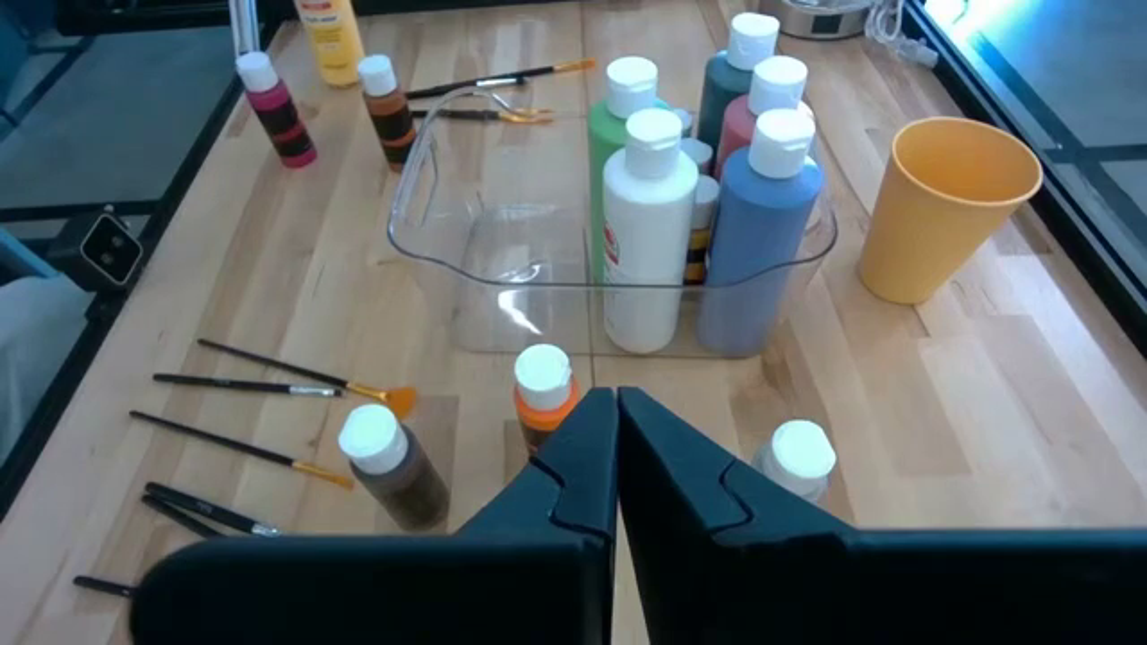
Q: If you slide a card upward over the picture from the bottom, which of the orange cup seen at <965, 171> or the yellow bottle seen at <336, 42> disappears sooner?
A: the orange cup
Q: To drag the blue bottle seen at <771, 178> away from the centre of the photo, which way should it be pulled, right or left?
A: right
Q: If the camera were pointing due south, would the orange cup seen at <965, 171> be east or west of the dark bottle seen at <391, 466>?
A: west
Q: Setting something down next to the blue bottle seen at <771, 178> but not between the blue bottle seen at <771, 178> and the yellow bottle seen at <336, 42>, which side of the blue bottle seen at <771, 178> should it go, left or right?
A: right
Q: When adding a border on one side to centre the yellow bottle seen at <336, 42>, which side is left without a border, right or left?
A: right
Q: To push the orange cup seen at <965, 171> closer to the white bottle seen at <651, 171>, which way in the camera image should the gripper shove it, right or left?
A: left
